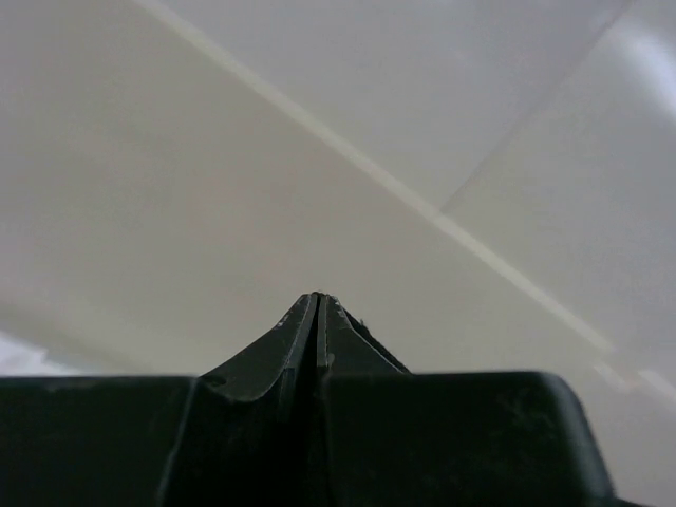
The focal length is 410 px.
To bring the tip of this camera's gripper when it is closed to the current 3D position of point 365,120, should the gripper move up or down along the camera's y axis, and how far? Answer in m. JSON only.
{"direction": "up", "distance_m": 0.208}

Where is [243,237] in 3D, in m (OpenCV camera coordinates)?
(-0.132, -0.034, 0.625)

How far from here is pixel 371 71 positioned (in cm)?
53.8

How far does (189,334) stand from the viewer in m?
0.704

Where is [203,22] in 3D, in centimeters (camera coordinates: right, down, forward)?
(-15.4, -28.7, 49.4)

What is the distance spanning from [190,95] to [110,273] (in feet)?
0.985

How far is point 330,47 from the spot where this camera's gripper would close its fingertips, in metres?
0.467

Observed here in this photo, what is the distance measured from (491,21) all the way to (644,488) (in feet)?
2.701

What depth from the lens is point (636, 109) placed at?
601mm

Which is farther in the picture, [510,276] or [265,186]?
[510,276]

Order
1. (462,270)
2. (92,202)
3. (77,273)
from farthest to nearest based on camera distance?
(462,270)
(77,273)
(92,202)

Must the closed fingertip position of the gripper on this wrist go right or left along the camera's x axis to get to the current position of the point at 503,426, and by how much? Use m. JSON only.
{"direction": "right", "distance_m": 0.018}

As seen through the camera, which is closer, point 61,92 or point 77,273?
point 61,92

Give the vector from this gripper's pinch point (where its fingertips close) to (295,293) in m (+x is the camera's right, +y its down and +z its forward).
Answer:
(-0.053, 0.039, 0.535)

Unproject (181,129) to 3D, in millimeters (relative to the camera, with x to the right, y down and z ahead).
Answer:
(-197, -172, 542)

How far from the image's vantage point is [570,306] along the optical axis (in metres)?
0.774

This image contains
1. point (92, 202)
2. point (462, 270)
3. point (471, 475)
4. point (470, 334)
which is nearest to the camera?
point (471, 475)

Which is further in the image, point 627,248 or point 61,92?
point 627,248

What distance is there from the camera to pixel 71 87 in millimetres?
504

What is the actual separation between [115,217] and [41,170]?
107 millimetres

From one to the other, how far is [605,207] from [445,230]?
0.275 metres

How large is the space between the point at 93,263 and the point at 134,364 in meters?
0.209

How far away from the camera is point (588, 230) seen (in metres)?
0.694

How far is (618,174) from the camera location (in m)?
0.649

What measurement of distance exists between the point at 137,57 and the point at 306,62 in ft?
0.680

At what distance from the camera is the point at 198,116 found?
53.7cm

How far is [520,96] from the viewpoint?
1.889ft
